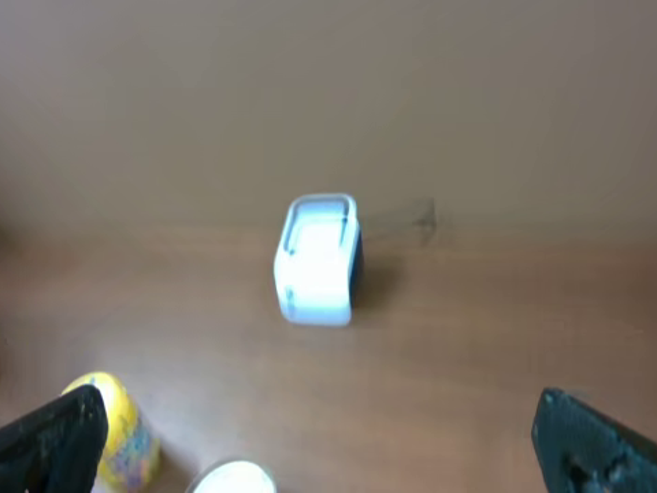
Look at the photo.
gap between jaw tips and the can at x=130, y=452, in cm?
34.0 centimetres
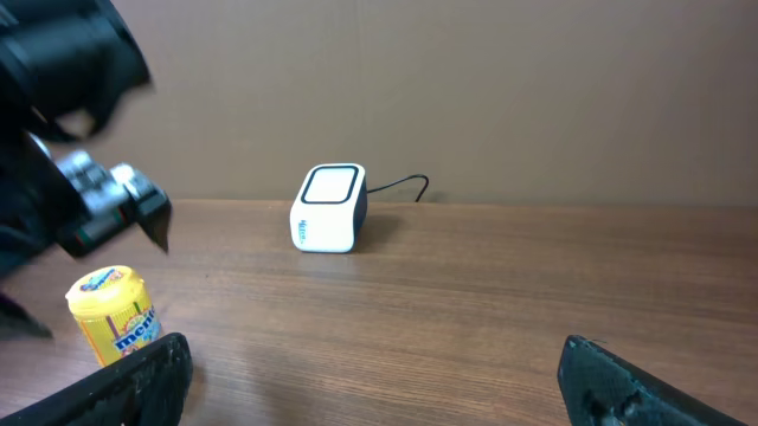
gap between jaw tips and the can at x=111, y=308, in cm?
31.7 centimetres
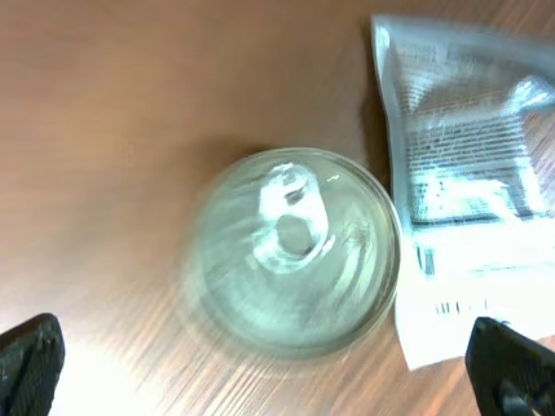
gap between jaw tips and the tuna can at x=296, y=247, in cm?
7.4 centimetres
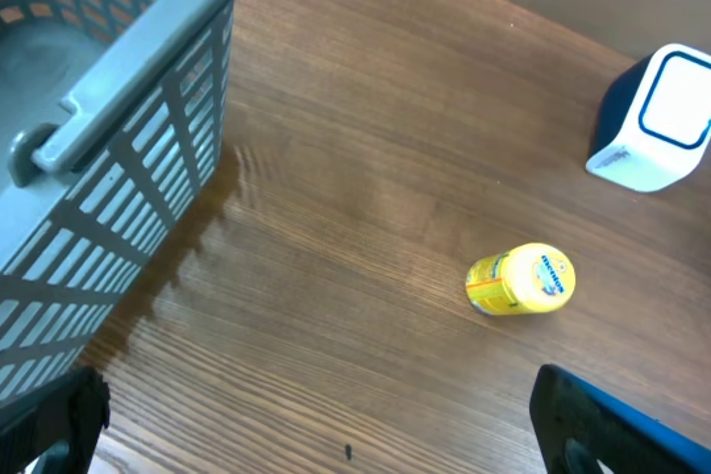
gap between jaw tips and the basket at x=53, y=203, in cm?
9.8 centimetres
